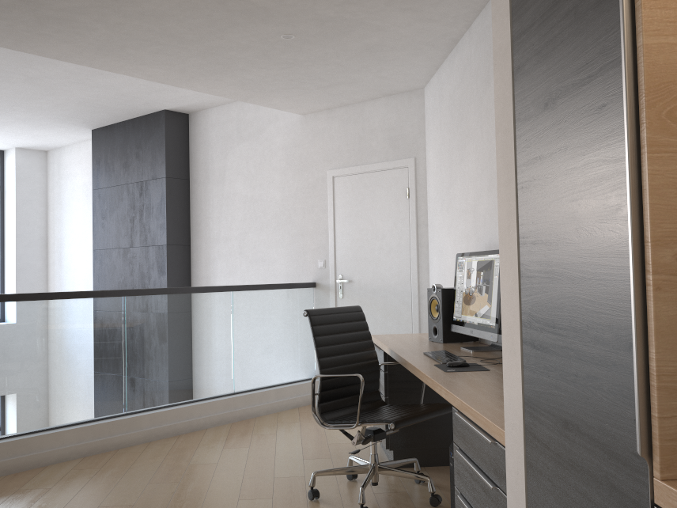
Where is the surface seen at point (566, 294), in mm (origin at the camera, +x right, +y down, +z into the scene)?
(472, 84, 1449)

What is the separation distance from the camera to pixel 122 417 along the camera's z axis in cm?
498

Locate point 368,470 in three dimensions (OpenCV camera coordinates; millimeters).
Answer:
(157, 1143, 3723)

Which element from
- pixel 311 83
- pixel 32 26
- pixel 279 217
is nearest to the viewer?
pixel 32 26

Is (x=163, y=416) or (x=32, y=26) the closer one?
(x=32, y=26)

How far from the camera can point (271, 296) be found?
6180 millimetres

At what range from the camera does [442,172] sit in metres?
5.21

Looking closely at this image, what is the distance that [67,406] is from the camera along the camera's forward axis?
4723 millimetres

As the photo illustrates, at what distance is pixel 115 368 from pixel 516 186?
3955 millimetres

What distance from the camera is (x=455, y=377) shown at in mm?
2872

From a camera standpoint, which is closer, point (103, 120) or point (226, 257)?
point (226, 257)

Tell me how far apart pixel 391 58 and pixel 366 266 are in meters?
1.93

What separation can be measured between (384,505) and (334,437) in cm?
152

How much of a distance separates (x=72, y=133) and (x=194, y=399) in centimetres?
475

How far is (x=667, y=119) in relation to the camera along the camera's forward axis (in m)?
1.12

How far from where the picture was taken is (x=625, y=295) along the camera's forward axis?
120 cm

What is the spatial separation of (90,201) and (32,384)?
5.07 meters

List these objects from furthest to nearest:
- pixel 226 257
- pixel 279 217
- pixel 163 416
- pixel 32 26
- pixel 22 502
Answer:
pixel 226 257 → pixel 279 217 → pixel 163 416 → pixel 32 26 → pixel 22 502

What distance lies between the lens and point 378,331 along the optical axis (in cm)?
610

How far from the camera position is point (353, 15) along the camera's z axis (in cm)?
412

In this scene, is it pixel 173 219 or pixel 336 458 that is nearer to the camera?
pixel 336 458

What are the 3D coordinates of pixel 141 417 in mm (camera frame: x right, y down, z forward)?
(-1405, 1167, 5042)

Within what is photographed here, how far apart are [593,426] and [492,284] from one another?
2.27m
